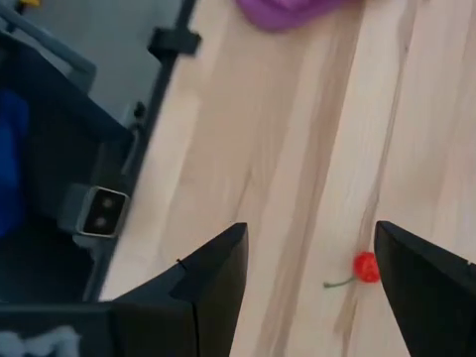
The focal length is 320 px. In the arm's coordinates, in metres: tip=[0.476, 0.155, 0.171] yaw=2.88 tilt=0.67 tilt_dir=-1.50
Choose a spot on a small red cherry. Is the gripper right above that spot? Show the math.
Small red cherry: at (365, 263)
Where the gripper would land: (342, 256)
Error right in the picture ≈ 0.018 m
Error up in the picture ≈ -0.006 m
Picture right, in the arm's axes = (cos(yaw), sin(yaw)) = (cos(2.88), sin(2.88)) = (-0.966, 0.259)
Picture up, in the arm's axes = (-sin(yaw), cos(yaw)) = (-0.259, -0.966)
Move = error right * picture right + error up * picture up = 0.018 * (-0.966, 0.259) + (-0.006) * (-0.259, -0.966) = (-0.016, 0.010) m
New position = tip + move = (0.476, 0.155) + (-0.016, 0.010) = (0.460, 0.165) m
Length of the move = sqrt((-0.016)^2 + 0.010^2) = 0.019 m
Lined up (within 0.02 m)? 0.019 < 0.02, so yes
